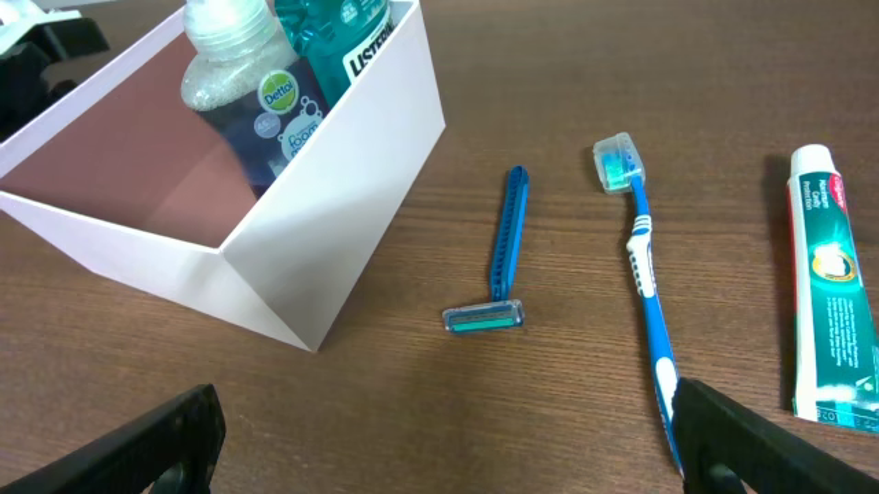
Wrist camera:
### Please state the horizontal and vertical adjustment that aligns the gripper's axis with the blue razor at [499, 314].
Right 3.0 centimetres / down 4.9 centimetres.

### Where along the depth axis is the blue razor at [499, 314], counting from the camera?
Approximately 21.6 centimetres.

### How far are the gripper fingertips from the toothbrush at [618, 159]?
Approximately 21.2 centimetres.

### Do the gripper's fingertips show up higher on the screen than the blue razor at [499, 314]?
No.

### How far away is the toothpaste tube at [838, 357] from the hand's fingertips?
Approximately 17.6 centimetres.

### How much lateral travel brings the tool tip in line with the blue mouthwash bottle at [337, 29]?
Left 5.1 centimetres.

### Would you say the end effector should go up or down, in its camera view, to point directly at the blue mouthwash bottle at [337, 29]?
Up.

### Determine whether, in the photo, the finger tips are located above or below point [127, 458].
Above.

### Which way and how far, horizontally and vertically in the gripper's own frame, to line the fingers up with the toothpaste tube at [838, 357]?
Right 15.7 centimetres / down 4.0 centimetres.

